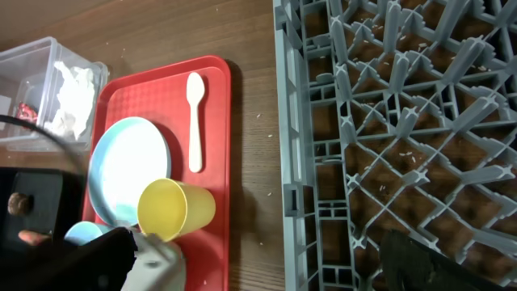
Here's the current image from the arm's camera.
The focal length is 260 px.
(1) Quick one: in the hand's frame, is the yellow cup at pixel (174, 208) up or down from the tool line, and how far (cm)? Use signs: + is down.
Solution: 15.3
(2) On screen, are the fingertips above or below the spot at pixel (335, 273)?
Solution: Above
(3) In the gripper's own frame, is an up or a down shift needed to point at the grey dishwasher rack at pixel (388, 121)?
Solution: down
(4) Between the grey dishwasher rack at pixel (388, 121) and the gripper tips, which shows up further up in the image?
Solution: The grey dishwasher rack at pixel (388, 121)
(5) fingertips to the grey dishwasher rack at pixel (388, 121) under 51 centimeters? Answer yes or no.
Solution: Yes
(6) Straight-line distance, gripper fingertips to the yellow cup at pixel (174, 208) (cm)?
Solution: 28.5
